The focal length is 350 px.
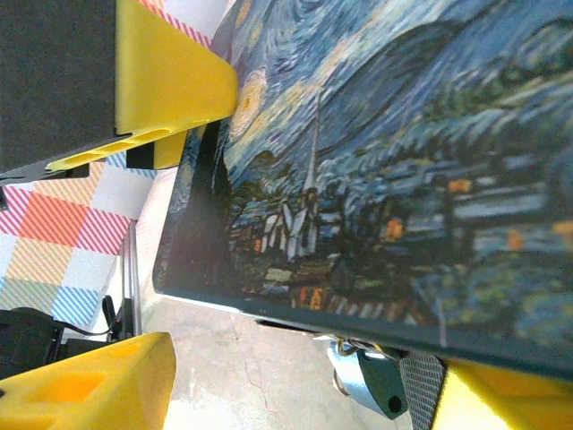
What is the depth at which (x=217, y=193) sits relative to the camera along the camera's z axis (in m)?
0.11

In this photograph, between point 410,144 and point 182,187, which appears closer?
point 410,144

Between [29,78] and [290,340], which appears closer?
[29,78]

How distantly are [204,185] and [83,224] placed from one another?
613mm

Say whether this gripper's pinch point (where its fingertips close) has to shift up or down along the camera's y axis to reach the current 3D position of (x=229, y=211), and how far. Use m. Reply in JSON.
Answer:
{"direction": "up", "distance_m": 0.036}

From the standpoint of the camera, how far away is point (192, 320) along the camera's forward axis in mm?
288

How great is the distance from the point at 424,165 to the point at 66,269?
74.9cm

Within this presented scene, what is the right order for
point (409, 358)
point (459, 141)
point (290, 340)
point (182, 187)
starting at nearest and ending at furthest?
point (459, 141) → point (409, 358) → point (182, 187) → point (290, 340)

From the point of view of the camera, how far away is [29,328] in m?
0.35

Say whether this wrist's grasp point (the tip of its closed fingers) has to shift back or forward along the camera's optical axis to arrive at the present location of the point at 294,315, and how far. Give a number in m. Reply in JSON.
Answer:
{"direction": "back", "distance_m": 0.032}

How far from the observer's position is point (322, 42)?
7.8 centimetres

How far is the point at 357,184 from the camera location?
57 mm

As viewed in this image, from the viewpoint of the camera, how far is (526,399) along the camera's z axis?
60 millimetres

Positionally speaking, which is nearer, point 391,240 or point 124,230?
point 391,240

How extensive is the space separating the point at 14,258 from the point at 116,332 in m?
0.31

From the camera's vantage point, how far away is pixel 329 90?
71 mm

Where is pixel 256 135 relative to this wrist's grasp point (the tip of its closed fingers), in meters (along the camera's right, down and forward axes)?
(-0.008, -0.056, 0.000)

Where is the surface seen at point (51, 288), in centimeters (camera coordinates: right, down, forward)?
(-43.7, 13.8, 66.0)

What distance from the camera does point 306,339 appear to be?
16.7cm

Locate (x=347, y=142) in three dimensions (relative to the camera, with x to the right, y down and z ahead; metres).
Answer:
(0.012, -0.013, 0.062)

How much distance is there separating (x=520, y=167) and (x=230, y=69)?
0.10 m

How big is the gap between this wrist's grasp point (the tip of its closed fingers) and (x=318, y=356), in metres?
0.07

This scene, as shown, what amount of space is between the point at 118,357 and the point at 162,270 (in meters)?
0.06

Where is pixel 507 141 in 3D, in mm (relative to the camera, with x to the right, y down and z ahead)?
(25, -8, 38)

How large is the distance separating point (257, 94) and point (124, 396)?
80 millimetres

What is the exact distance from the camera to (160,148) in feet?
0.63

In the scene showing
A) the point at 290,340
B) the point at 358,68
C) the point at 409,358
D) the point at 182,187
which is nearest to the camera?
the point at 358,68
